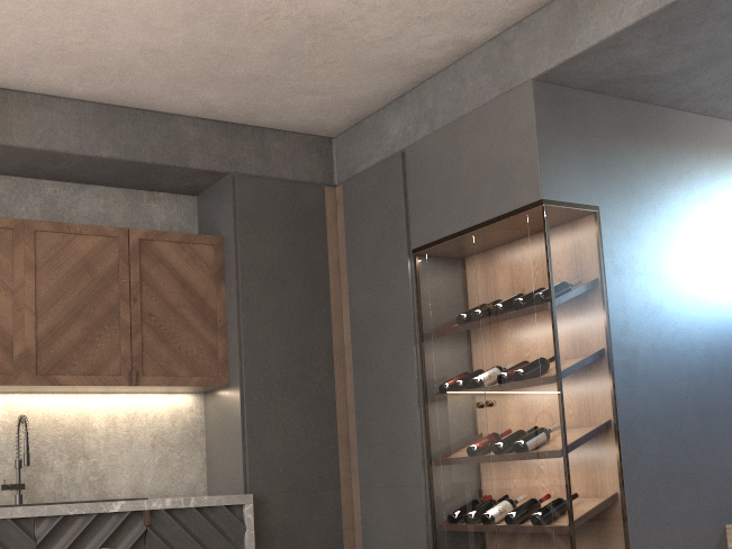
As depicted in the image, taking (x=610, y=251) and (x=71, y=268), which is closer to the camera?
(x=610, y=251)

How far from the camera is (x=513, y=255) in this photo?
465 cm

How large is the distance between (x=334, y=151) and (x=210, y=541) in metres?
2.44

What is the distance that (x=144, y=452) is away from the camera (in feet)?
18.1

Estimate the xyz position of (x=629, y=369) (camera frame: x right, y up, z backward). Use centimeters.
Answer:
(120, -44, -459)

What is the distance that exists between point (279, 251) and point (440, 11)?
5.69 ft

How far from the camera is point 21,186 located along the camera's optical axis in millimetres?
5460

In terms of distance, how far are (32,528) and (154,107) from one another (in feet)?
7.58

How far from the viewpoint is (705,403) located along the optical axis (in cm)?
483

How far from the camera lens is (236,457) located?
5.37m

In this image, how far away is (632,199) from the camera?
4826 mm

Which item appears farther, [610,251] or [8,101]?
[8,101]

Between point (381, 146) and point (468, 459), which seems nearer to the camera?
point (468, 459)

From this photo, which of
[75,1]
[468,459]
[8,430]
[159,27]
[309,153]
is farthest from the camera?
[309,153]

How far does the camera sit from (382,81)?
17.4 ft

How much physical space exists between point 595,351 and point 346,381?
171cm

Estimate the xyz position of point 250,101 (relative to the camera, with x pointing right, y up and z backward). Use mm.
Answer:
(-631, 933, -5436)

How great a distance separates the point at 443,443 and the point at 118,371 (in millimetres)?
1747

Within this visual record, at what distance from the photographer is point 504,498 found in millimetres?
4586

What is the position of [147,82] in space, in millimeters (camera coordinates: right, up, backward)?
(-1114, 976, -5090)

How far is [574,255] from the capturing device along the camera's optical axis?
455 cm

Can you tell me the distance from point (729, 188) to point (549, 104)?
1231 millimetres

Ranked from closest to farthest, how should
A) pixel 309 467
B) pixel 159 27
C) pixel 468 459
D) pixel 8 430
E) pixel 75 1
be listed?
pixel 75 1, pixel 159 27, pixel 468 459, pixel 8 430, pixel 309 467
